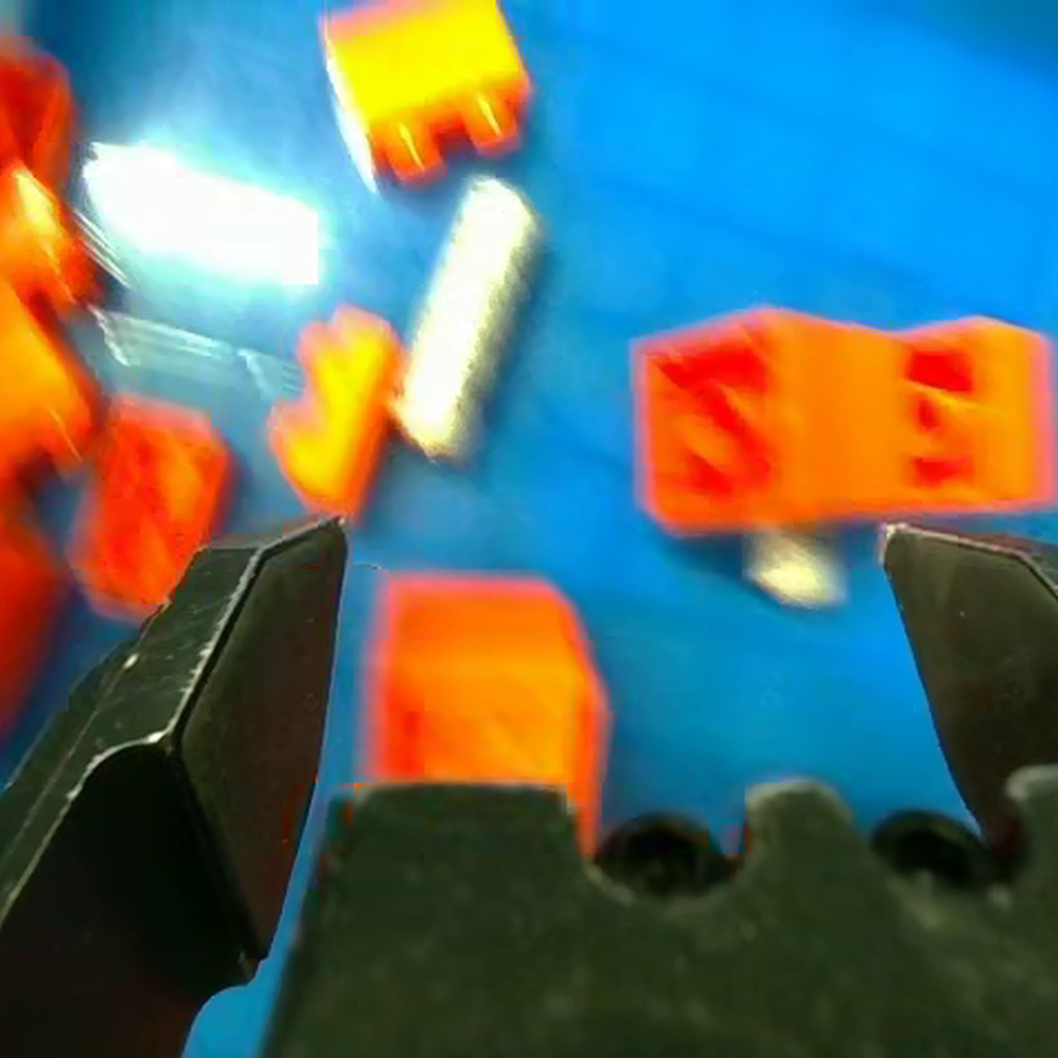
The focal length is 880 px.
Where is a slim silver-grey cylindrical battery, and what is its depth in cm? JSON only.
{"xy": [461, 334], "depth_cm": 14.8}
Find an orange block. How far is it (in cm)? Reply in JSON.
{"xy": [425, 72], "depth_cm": 14.9}
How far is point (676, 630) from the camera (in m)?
0.162
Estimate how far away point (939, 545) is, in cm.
9.2
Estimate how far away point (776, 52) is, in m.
0.176
